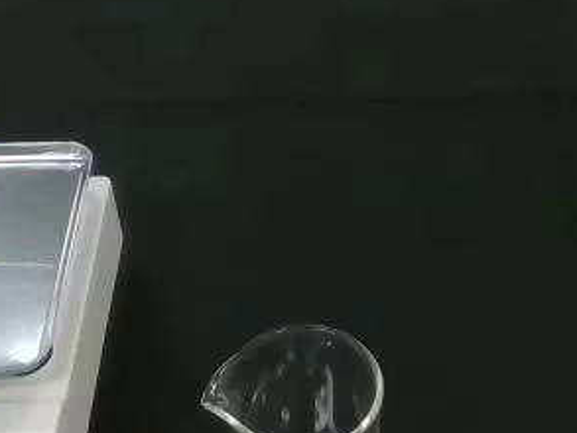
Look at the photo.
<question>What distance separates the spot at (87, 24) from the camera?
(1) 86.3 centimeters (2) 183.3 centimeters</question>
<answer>1</answer>
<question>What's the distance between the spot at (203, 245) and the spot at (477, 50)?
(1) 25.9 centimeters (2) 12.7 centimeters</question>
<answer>1</answer>
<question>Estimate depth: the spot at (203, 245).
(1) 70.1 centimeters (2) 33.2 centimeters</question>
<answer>1</answer>
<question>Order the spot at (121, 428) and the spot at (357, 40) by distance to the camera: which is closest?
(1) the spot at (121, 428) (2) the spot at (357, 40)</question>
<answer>1</answer>
